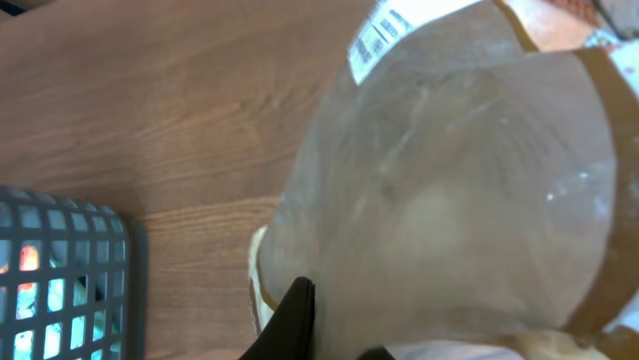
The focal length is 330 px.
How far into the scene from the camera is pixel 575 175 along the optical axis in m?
0.294

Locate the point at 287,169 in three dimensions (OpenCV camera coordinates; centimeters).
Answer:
(-3.8, -1.3, 36.8)

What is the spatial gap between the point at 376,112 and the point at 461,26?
0.125 m

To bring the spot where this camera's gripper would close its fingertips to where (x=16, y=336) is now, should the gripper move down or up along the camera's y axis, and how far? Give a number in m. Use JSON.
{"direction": "down", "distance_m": 0.082}

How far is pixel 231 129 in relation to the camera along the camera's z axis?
0.397 meters

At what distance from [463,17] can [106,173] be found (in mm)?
486

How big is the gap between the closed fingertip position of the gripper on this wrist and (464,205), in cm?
26.6

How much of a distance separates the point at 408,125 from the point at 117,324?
1.228 ft

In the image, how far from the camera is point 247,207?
375 mm

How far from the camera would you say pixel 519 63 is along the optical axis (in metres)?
0.325

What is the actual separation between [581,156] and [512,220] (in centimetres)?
8.4

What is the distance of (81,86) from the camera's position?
485 millimetres

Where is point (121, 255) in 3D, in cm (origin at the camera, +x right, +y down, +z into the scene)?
(-21.9, 8.1, 35.3)

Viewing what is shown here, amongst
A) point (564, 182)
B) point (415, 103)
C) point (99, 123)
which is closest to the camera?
point (564, 182)

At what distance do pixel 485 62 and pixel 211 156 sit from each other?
12.90 inches

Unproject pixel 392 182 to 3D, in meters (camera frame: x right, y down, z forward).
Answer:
(0.077, 0.001, 0.347)

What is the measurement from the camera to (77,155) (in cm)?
46.5

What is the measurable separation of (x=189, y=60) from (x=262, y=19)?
0.113 meters

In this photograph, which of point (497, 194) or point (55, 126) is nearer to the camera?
point (497, 194)

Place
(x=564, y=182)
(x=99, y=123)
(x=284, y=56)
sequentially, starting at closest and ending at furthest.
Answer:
(x=564, y=182) < (x=284, y=56) < (x=99, y=123)

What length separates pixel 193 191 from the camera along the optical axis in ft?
1.309

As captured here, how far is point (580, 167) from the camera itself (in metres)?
0.293

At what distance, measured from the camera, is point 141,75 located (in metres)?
0.453

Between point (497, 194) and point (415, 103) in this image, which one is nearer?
point (497, 194)

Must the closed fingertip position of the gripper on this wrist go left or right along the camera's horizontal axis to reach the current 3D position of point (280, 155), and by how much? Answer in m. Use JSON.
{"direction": "left", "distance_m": 0.046}

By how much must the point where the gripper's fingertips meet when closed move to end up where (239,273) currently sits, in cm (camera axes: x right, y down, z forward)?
(-9.1, 7.0, 26.9)
